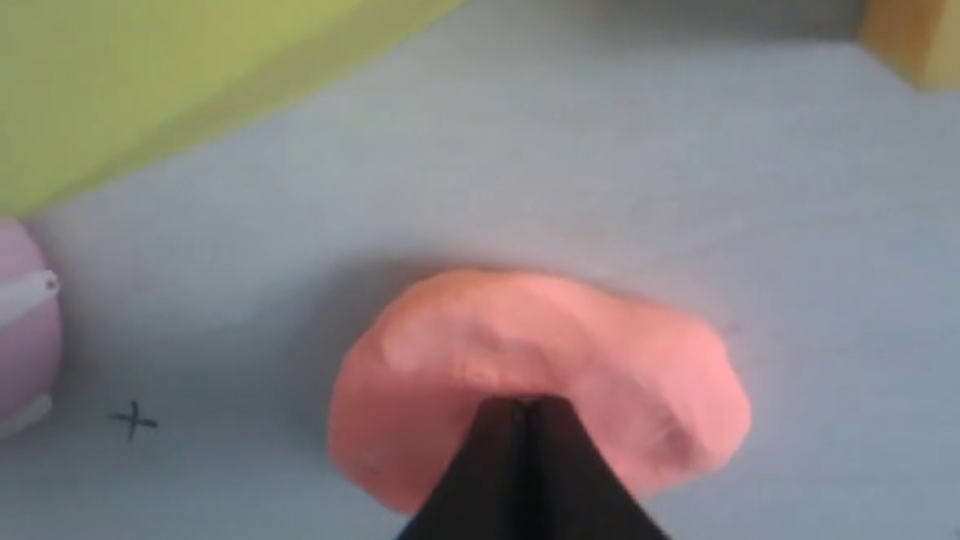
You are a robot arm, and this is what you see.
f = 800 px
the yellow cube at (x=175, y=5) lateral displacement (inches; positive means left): 1.2
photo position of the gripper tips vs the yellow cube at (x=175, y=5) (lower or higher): lower
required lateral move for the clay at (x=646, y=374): right
